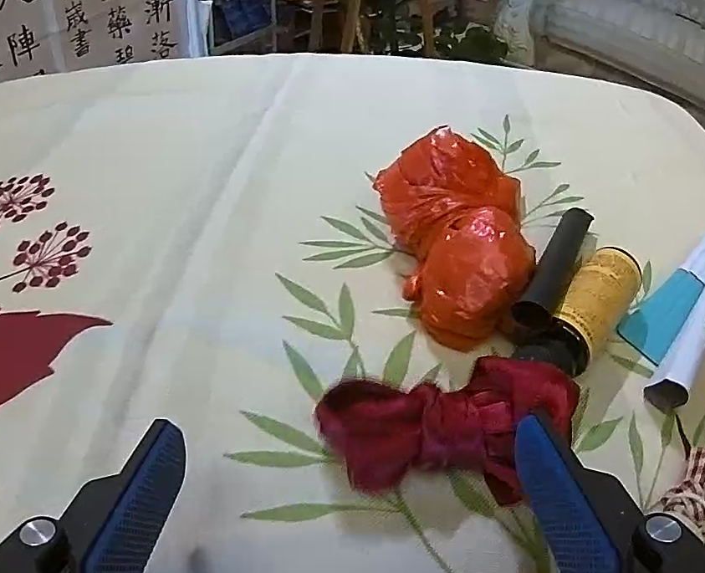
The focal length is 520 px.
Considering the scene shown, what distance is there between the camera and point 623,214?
0.753ft

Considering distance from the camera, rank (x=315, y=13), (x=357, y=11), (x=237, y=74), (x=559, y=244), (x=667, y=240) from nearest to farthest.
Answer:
(x=559, y=244) → (x=667, y=240) → (x=237, y=74) → (x=357, y=11) → (x=315, y=13)

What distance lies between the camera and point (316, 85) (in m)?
0.320

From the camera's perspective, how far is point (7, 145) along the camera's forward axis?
10.77 inches

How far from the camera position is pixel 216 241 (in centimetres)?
20.5

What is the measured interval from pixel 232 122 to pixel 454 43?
1.417m

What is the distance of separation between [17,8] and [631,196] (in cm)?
99.9

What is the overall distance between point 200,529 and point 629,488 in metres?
0.125

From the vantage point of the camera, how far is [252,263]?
0.646 ft

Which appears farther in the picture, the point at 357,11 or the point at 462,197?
the point at 357,11

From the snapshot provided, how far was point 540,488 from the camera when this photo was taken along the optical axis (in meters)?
0.096

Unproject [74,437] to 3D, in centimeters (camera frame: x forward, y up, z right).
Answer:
(13.8, -4.7, -8.7)

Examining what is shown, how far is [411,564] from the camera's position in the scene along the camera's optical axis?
11.8 centimetres

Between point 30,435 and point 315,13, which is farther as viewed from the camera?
point 315,13

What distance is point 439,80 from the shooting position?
0.335 m

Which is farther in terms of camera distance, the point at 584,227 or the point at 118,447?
the point at 584,227

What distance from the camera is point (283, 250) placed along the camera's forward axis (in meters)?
0.203

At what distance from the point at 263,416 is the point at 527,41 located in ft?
5.657

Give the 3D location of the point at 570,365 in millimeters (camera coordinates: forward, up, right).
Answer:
(145, -24, 66)

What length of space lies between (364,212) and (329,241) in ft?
0.081

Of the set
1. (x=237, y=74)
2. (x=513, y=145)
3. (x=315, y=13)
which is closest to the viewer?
(x=513, y=145)

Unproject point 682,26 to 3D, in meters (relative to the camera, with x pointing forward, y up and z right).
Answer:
(1.241, 0.839, 1.057)

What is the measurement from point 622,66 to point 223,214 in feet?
5.191
